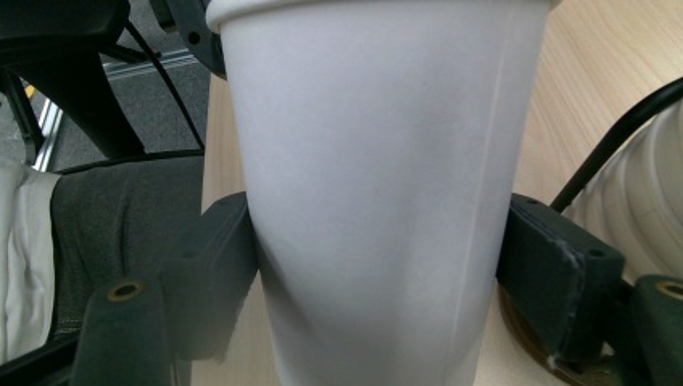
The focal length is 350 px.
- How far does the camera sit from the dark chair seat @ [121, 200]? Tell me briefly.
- About 341 mm from the camera.
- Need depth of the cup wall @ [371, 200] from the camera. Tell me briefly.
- Depth: 56 mm.
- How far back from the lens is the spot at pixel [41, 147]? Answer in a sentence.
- I'd estimate 1128 mm.
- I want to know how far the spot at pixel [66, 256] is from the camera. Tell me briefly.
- 311 mm or so.
